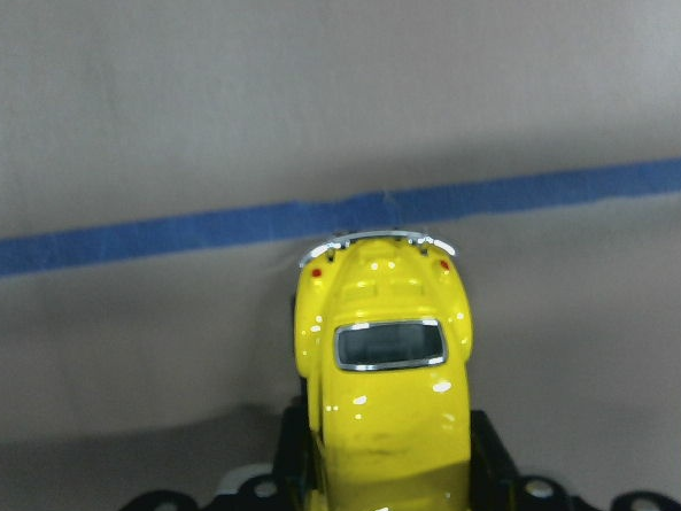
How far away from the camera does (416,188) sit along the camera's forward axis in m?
0.149

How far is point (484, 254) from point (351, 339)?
0.163 ft

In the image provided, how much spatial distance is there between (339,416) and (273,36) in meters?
0.098

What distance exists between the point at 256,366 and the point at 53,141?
83 mm

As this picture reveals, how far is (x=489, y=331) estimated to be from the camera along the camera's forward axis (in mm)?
160

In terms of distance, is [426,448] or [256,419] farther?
[256,419]

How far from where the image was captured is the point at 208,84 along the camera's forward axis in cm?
13.8

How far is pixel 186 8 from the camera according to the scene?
0.134 metres

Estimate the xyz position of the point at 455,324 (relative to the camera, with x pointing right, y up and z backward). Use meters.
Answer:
(0.030, -0.018, -0.138)

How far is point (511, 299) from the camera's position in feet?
0.518

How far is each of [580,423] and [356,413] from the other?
0.274 feet

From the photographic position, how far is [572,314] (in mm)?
160

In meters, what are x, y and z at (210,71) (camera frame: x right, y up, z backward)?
(-0.034, 0.048, -0.138)

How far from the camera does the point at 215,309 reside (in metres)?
0.152

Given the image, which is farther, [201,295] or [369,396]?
[201,295]

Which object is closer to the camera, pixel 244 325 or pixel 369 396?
pixel 369 396

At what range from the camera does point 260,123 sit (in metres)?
0.142

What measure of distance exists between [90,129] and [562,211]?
0.132 metres

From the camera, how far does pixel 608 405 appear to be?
0.168m

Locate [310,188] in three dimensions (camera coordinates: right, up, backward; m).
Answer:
(-0.008, 0.018, -0.147)

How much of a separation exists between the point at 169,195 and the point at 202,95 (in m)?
0.028
